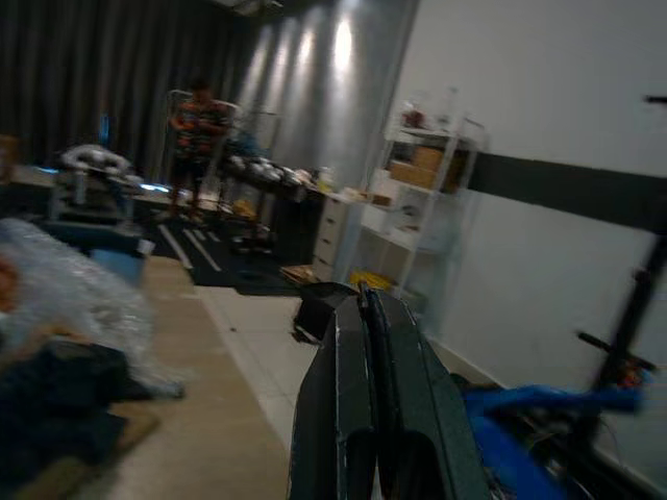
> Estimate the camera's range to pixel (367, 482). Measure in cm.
Approx. 6.6 cm
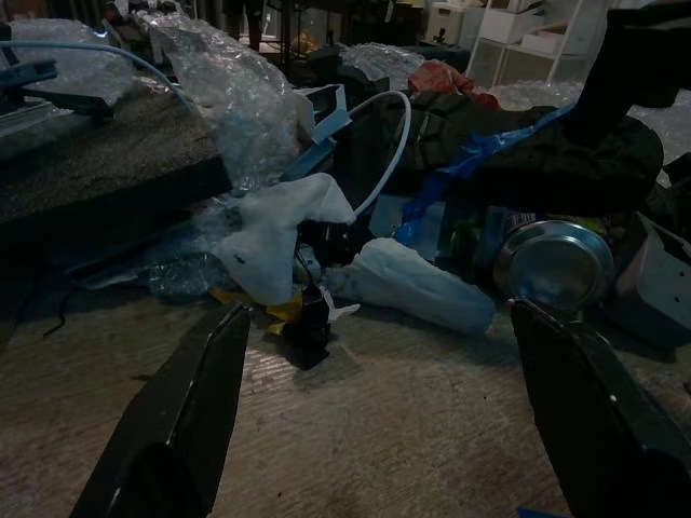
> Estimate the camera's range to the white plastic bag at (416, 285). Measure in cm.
Approx. 22.6 cm
